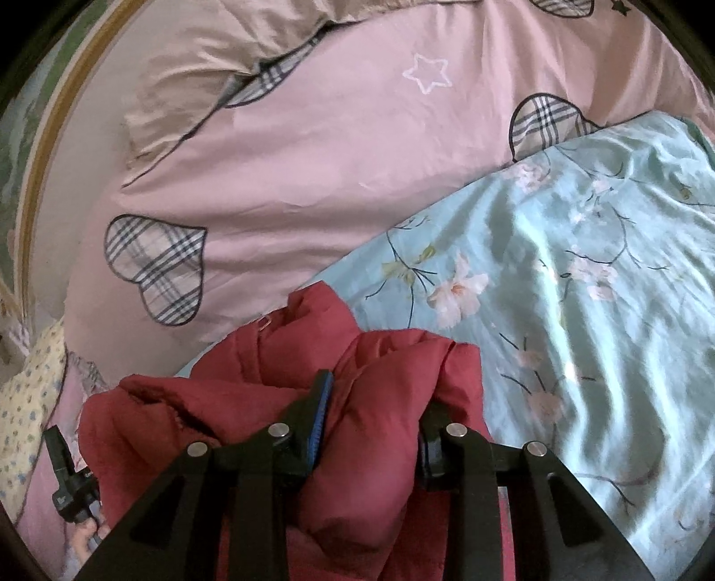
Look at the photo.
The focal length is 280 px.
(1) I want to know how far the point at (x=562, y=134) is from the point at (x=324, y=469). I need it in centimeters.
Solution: 44.1 centimeters
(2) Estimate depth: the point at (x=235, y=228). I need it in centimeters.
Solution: 30.9 centimeters
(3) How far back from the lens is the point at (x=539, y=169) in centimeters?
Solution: 25.5 centimeters
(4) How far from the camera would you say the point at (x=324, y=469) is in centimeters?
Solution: 7.0 centimeters
